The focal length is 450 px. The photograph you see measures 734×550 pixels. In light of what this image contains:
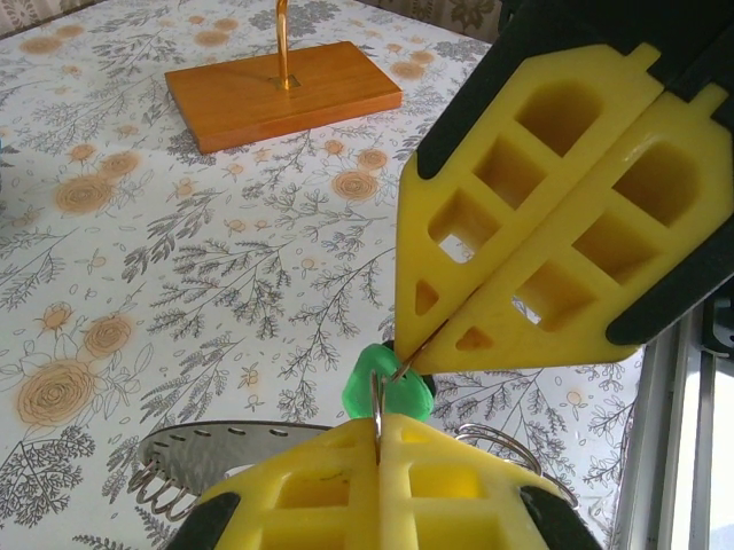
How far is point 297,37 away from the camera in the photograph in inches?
21.70

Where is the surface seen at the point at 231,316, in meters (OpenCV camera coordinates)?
(-0.094, 0.027, 0.299)

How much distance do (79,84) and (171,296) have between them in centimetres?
30.2

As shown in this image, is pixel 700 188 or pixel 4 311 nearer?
pixel 700 188

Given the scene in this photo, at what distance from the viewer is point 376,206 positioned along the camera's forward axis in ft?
1.232

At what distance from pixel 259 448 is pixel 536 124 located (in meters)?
0.095

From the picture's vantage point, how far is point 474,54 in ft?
1.841

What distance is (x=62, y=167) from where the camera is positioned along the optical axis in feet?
1.225

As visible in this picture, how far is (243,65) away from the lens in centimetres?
46.5

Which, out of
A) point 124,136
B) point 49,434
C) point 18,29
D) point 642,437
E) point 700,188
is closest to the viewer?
point 700,188

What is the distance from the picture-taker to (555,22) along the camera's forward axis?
2.78 inches

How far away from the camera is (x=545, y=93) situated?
0.240ft

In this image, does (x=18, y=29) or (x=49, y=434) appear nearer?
(x=49, y=434)

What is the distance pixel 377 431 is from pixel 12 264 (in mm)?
342

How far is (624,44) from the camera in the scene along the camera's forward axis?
0.067 meters

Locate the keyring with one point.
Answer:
[375,395]

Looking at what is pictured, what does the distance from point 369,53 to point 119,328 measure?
429 millimetres

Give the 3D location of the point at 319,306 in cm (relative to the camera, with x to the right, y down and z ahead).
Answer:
(-3.6, 2.1, 31.0)
